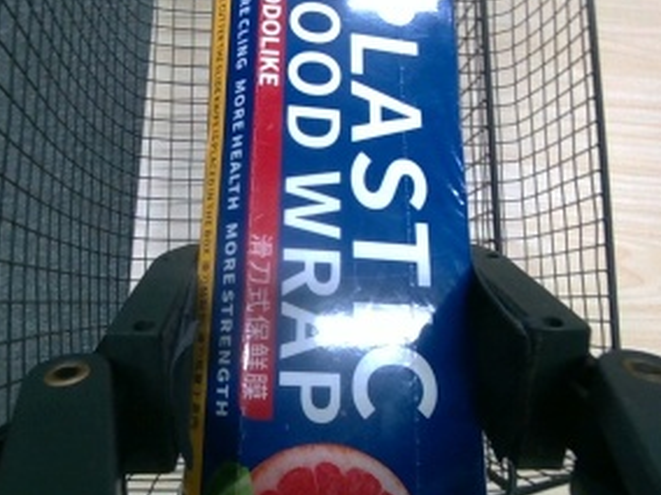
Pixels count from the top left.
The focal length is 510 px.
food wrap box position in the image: column 354, row 259
